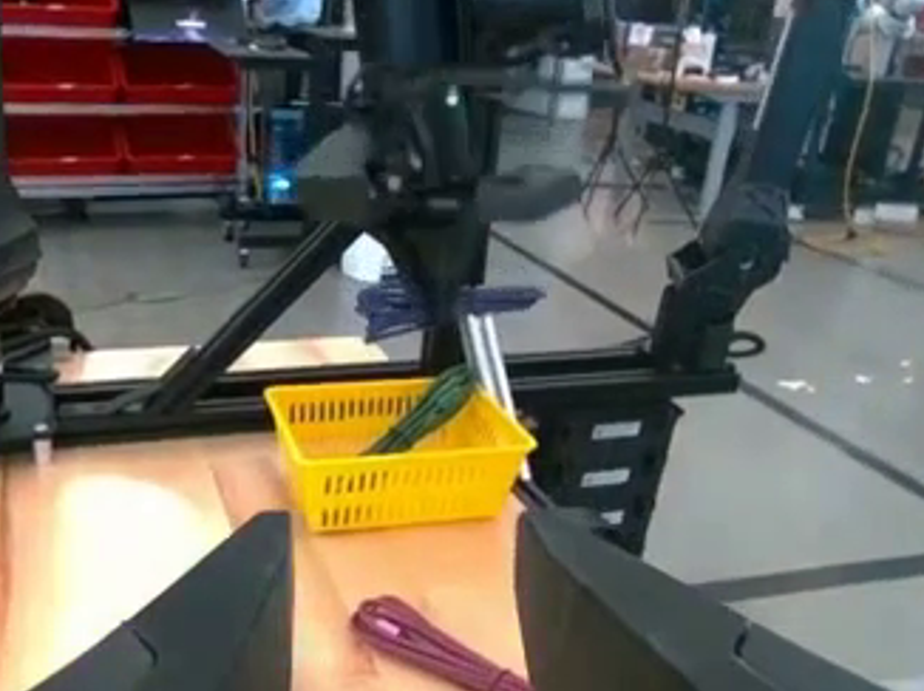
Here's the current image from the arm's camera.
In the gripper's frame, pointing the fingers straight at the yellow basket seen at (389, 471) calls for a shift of 2.6 centimeters right and 17.6 centimeters down.
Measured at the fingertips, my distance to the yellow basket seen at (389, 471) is 44.9 centimeters.
